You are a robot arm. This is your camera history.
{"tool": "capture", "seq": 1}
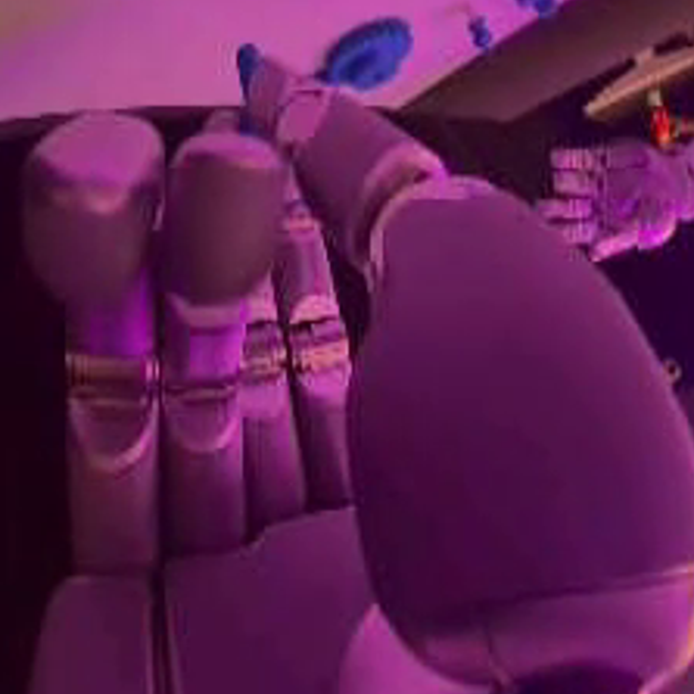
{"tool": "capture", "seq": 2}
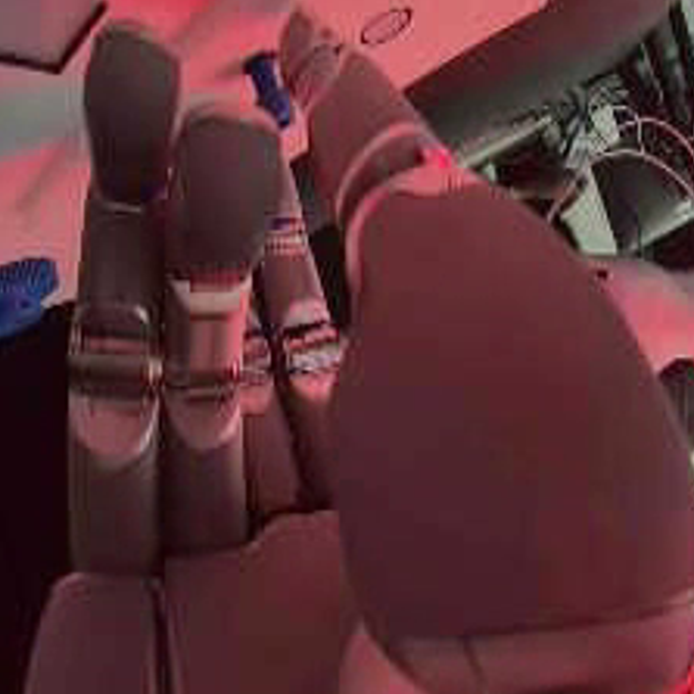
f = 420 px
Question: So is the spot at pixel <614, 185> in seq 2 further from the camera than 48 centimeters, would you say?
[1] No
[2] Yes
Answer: [2] Yes

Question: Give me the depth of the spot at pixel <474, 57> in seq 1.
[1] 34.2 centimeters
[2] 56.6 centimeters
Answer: [1] 34.2 centimeters

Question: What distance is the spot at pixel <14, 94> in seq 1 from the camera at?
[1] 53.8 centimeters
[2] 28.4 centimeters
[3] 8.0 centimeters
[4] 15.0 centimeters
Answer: [4] 15.0 centimeters

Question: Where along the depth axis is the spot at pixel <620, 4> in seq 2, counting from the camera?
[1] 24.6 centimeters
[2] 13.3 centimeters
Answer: [1] 24.6 centimeters

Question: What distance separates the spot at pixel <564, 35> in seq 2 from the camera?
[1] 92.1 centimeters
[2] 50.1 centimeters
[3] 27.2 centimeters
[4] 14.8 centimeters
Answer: [3] 27.2 centimeters

